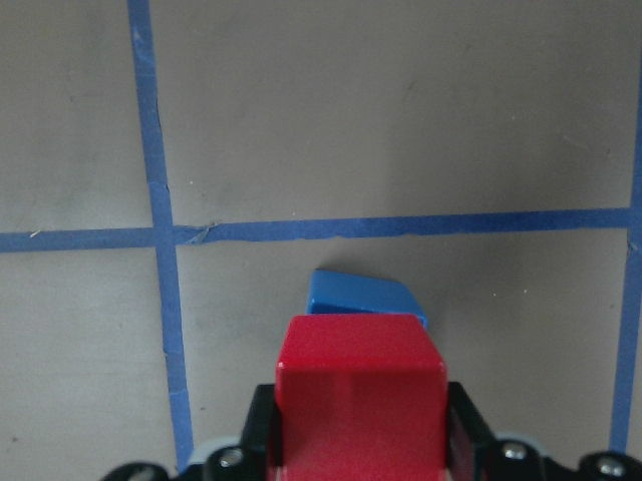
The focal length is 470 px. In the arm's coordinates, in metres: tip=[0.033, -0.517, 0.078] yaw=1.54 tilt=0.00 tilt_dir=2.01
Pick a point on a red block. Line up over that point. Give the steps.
Red block: pixel (362, 383)
Going straight down, the gripper lands at: (357, 408)
Gap right in the picture ≈ 0.000 m
Gap up in the picture ≈ 0.018 m
Picture right, in the arm's axes = (cos(yaw), sin(yaw)) = (cos(1.54), sin(1.54)) = (0.031, 1.000)
Picture up, in the arm's axes = (-sin(yaw), cos(yaw)) = (-1.000, 0.031)
Move = gap right * picture right + gap up * picture up = 0.000 * (0.031, 1.000) + 0.018 * (-1.000, 0.031) = (-0.018, 0.001) m
Target = tip + move = (0.033, -0.517) + (-0.018, 0.001) = (0.015, -0.516) m
Length of the move = sqrt((-0.018)^2 + 0.001^2) = 0.018 m
Lined up before the move (within 0.02 m)? 0.018 < 0.02, so yes
